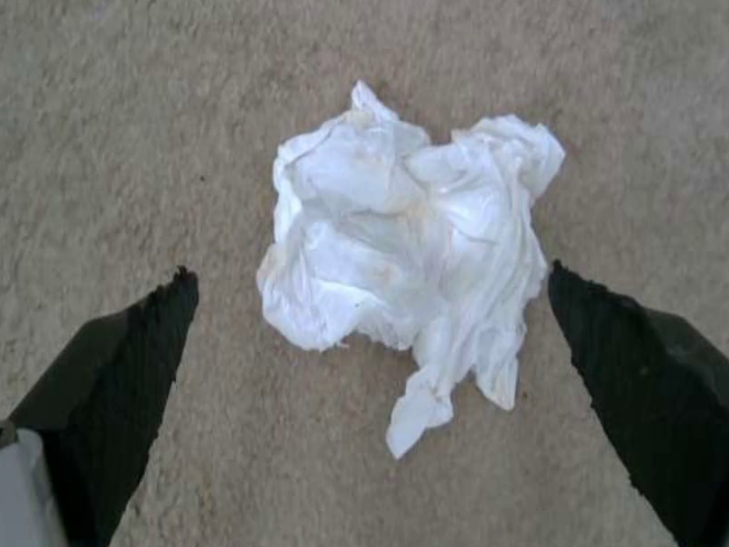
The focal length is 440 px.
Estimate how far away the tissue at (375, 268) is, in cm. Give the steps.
Physical size ≈ 9.5 cm
Edges: (271, 245), (527, 303)
Size in pixels = √((527 - 271)² + (303 - 245)²) = 262 px
Depth = focal length · physical size / size in pixels = 440 · 9.5 / 262 = 16.0 cm
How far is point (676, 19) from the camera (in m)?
0.195
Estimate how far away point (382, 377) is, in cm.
17.1
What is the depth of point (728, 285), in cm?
17.0
